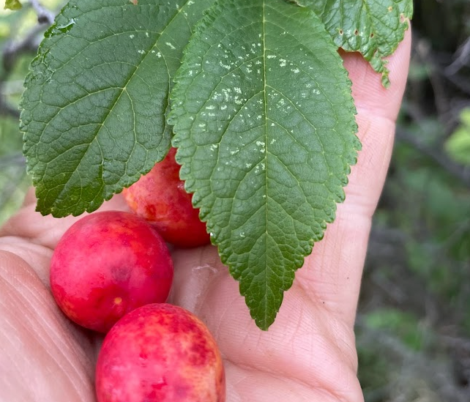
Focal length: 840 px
camera depth of the wild plum near [109, 268]:
16.8 cm
the point at [207, 310] camera range:
19.2 cm
more remote of the point at [137, 106] and the point at [352, 258]:
the point at [352, 258]
camera range to the point at [149, 12]:
16.5 cm
the wild plum near [109, 268]–the point at [207, 310] distance:
3.2 cm
